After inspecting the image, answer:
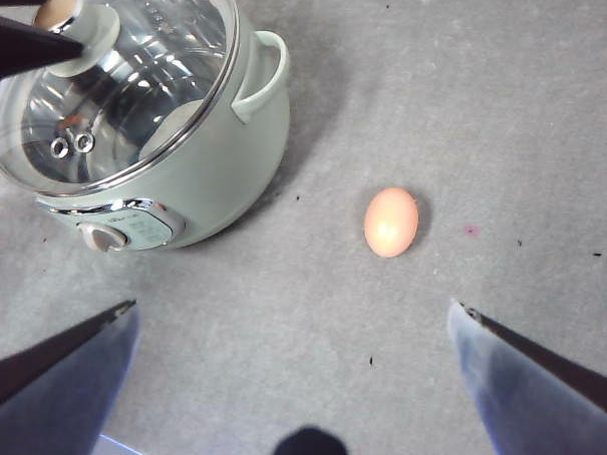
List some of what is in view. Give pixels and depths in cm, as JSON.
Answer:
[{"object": "egg", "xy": [389, 221], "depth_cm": 35.7}, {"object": "pot", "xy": [227, 176], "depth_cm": 37.2}]

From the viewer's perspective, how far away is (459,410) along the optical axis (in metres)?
0.325

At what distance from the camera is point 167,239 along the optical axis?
386 millimetres

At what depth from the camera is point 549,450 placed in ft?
0.297

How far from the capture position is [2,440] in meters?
0.074

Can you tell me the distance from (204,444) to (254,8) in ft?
1.582

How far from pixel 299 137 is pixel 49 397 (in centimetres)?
39.6

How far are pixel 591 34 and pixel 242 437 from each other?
0.460 m

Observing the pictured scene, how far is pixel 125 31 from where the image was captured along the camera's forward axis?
0.427 metres

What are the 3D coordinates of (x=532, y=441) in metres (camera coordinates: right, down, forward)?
(0.048, 0.045, 0.096)

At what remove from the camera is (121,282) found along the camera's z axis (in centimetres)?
45.9

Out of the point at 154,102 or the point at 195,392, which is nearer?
the point at 195,392

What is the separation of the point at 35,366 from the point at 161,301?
1.188 feet

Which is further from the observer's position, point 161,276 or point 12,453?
point 161,276

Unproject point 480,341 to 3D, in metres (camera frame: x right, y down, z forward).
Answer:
(0.045, 0.029, 0.115)

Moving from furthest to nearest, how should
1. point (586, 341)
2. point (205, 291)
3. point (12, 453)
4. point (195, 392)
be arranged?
point (205, 291) > point (195, 392) > point (586, 341) > point (12, 453)

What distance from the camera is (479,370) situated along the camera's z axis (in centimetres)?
11.6

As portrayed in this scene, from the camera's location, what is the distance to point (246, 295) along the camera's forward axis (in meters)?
0.411
